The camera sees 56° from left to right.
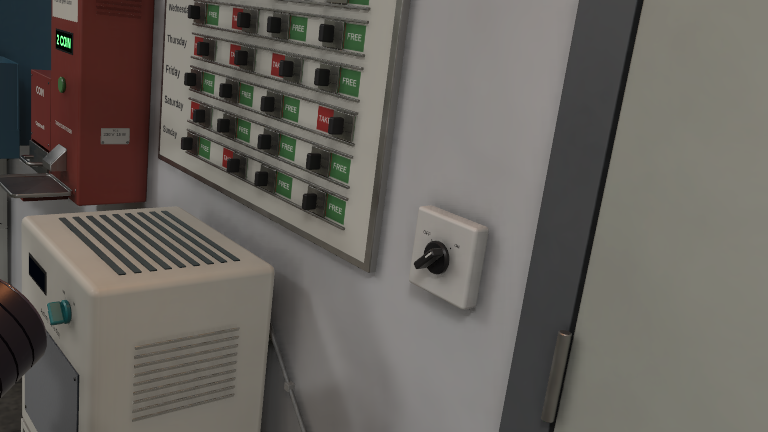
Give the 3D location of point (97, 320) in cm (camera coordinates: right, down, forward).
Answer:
(-37.7, 13.8, 95.0)

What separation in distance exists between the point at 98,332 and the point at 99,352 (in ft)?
0.10

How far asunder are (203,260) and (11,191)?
64.0 centimetres

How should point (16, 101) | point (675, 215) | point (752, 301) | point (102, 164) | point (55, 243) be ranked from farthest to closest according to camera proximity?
point (16, 101) > point (102, 164) > point (55, 243) > point (675, 215) > point (752, 301)

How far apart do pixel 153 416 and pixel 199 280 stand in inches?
8.26

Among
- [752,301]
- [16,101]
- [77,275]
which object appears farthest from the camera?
[16,101]

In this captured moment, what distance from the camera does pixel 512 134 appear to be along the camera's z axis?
0.79 metres

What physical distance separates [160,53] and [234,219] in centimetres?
44.1

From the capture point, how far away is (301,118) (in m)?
1.08

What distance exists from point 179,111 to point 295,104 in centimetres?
41.6

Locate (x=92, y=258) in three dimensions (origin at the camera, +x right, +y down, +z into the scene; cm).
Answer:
(-42.1, 6.1, 104.3)

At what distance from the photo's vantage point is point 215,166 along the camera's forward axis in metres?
1.30

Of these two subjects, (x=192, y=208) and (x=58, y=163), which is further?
(x=58, y=163)

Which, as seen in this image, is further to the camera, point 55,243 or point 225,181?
point 225,181

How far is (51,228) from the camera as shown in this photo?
3.765ft

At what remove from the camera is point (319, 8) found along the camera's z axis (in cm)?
102.7

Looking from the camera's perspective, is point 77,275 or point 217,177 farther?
point 217,177

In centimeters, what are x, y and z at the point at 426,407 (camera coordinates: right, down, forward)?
(5.5, 24.7, 93.2)

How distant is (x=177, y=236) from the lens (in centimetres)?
118.7

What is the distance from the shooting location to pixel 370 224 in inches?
38.28

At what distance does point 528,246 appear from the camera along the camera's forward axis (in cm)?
78.4

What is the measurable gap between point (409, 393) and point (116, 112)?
92.8 cm

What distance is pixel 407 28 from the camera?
0.91 metres
